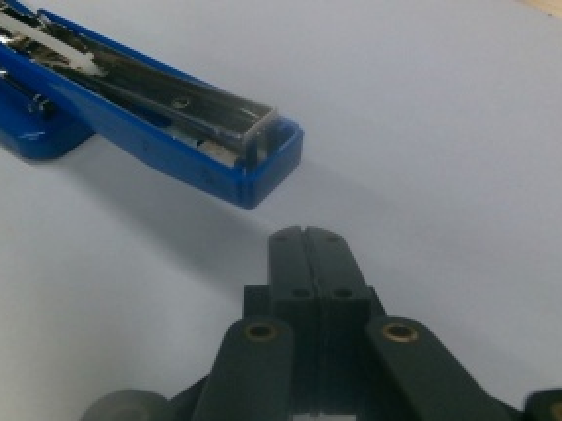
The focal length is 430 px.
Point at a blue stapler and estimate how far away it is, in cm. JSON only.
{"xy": [44, 83], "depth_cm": 13.1}
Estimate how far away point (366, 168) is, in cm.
16.2
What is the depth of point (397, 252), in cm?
14.2
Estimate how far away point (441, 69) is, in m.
0.201
